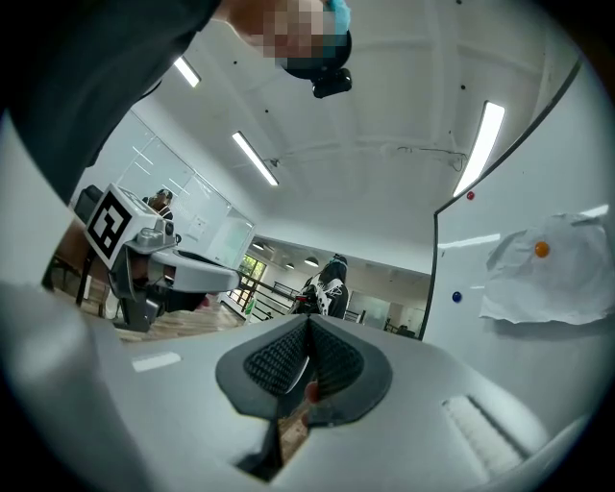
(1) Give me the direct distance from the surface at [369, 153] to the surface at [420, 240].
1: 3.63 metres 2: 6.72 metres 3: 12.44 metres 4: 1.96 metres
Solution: 4
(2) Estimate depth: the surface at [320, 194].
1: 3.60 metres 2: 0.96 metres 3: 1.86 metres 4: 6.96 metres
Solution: 1
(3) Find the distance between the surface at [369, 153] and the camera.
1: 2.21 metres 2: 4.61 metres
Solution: 1
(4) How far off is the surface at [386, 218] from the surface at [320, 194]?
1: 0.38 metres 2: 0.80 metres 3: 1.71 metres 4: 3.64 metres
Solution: 3
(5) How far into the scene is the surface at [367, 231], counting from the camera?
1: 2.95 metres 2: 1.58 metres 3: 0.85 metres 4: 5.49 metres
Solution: 1
